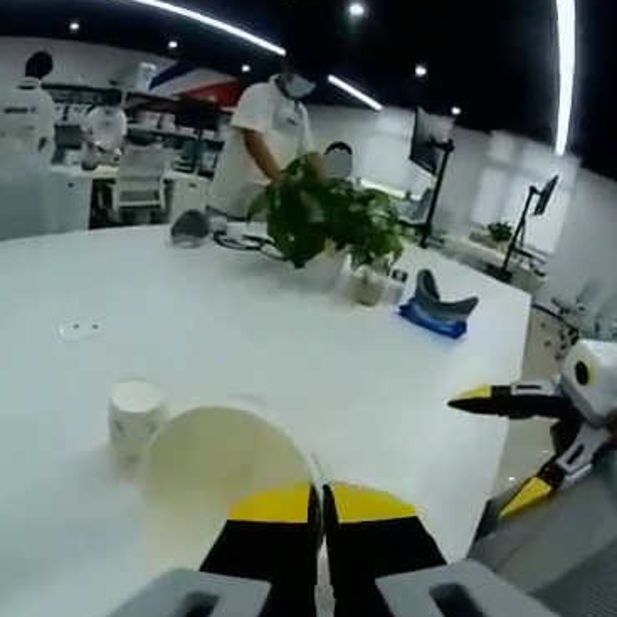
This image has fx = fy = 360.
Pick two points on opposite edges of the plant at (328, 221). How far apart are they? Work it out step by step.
Physical size ≈ 21.2 cm
Edges: (313, 258), (347, 181)
Apparent size = √((347 - 313)² + (258 - 181)²) = 84 px
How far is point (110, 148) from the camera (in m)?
3.163
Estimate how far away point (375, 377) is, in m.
0.585
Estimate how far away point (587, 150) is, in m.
3.819
